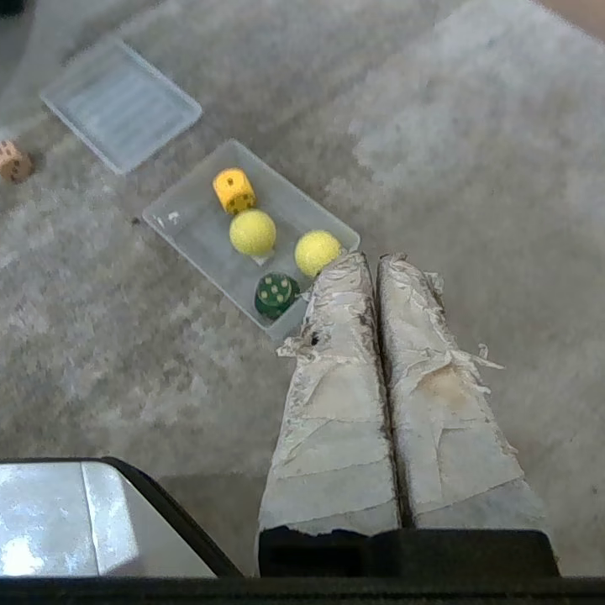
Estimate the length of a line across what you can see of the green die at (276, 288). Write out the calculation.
True size ~ 6.1 cm
Edge pixels: (261, 313), (286, 275)
Size in pixels = sqrt((286 - 261)**2 + (313 - 275)**2) = 45 px
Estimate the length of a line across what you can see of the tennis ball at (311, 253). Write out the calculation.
True size ~ 6.2 cm
Edge pixels: (298, 266), (331, 235)
Size in pixels = sqrt((331 - 298)**2 + (266 - 235)**2) = 45 px
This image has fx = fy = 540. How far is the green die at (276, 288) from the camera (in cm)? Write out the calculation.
Depth = focal length * true size / size in pixels = 540 * 6.1 / 45 = 73.2 cm
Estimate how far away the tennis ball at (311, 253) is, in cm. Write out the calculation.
Depth = focal length * true size / size in pixels = 540 * 6.2 / 45 = 74.4 cm
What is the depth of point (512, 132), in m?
0.861
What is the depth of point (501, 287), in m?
0.756
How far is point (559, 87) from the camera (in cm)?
89.0
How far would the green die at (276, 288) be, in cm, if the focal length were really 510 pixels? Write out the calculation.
Depth = focal length * true size / size in pixels = 510 * 6.1 / 45 = 69.1 cm
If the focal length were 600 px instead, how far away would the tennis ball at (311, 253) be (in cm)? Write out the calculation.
Depth = focal length * true size / size in pixels = 600 * 6.2 / 45 = 82.7 cm
